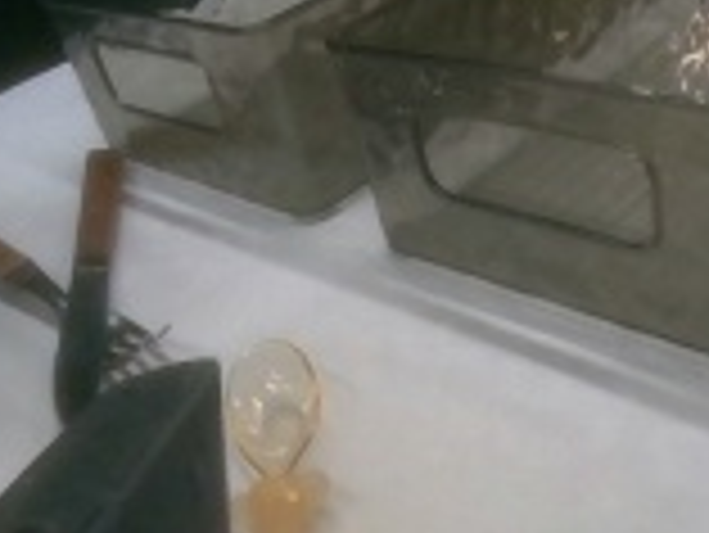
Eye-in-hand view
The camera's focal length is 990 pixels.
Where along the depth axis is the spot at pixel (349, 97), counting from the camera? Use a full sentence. The spot at pixel (349, 97) sits 315 millimetres from the camera.
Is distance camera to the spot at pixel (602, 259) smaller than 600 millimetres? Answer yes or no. Yes.
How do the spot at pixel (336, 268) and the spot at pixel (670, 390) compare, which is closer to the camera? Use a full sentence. Checking the spot at pixel (336, 268) against the spot at pixel (670, 390), the one with less depth is the spot at pixel (670, 390).
